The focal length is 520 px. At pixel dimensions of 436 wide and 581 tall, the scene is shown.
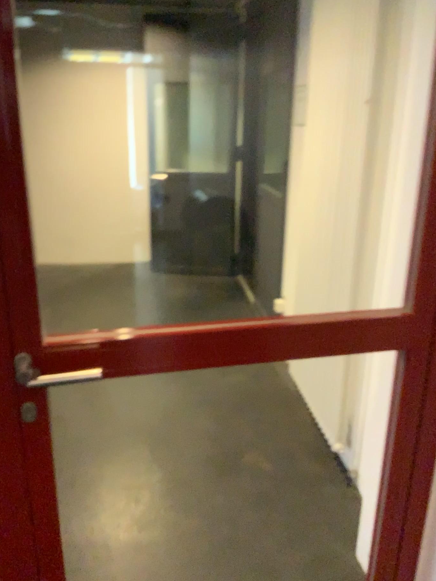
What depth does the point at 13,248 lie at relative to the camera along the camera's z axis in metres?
1.00

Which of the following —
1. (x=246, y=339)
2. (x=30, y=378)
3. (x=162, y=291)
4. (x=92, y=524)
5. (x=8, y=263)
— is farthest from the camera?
(x=162, y=291)

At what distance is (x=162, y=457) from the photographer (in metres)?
2.48

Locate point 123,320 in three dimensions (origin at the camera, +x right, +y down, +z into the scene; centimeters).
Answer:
(-73, 23, 403)

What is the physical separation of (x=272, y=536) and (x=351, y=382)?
2.32ft

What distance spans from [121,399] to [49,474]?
1.83 m

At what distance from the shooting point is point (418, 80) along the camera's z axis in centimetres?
160

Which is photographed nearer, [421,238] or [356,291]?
[421,238]

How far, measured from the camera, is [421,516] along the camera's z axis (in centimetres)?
143

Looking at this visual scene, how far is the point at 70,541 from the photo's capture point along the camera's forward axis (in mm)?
1995

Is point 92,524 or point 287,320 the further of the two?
point 92,524

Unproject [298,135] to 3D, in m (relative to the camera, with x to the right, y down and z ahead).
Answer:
(0.37, -0.72, 2.39)

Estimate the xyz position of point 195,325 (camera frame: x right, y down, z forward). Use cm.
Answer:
(-5, 8, 113)

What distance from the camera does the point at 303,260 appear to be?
244 cm

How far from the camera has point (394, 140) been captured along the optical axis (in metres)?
1.85

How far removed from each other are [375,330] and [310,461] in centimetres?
147

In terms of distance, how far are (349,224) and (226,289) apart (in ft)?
8.85

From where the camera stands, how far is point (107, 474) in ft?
7.72

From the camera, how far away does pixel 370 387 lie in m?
2.04

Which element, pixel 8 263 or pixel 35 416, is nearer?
pixel 8 263

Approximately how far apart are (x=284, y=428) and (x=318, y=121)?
5.07ft

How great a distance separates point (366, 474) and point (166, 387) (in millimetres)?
1498

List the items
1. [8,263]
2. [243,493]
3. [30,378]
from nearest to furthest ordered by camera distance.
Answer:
[8,263] < [30,378] < [243,493]
